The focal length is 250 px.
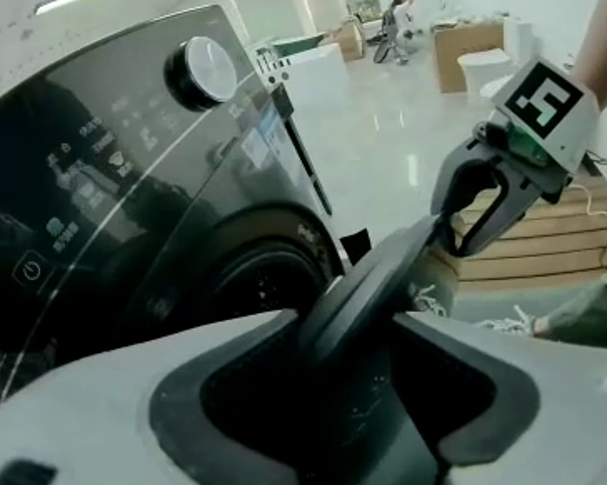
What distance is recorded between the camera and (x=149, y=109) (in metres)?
0.15

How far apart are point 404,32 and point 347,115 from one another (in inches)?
77.31

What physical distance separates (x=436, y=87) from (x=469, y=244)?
280.9cm

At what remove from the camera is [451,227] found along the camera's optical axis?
8.78 inches

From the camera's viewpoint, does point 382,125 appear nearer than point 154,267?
No

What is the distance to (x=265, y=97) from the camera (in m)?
0.29

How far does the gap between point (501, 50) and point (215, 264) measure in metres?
2.62

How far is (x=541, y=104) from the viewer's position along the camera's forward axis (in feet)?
0.42

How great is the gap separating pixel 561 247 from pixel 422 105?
1901mm

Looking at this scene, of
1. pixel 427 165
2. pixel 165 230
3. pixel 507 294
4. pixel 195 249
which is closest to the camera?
pixel 165 230

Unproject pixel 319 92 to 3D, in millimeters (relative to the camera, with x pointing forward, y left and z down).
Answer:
(2763, -151, -1862)

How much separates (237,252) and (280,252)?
0.08 metres

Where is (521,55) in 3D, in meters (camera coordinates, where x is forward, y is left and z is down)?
(1.126, -1.655, -1.385)

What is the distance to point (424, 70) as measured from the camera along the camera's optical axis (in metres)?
2.45

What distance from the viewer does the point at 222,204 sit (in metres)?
0.22

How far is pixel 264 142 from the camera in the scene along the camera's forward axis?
279mm

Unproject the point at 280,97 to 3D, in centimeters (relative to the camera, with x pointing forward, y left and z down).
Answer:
(97.2, 11.5, -61.9)

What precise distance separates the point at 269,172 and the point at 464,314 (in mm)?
736

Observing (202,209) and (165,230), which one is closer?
(165,230)

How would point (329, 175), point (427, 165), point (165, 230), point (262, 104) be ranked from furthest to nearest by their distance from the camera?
1. point (329, 175)
2. point (427, 165)
3. point (262, 104)
4. point (165, 230)

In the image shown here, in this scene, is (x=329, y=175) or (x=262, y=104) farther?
(x=329, y=175)

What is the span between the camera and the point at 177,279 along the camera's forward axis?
0.19m

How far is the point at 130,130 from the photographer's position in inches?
5.73
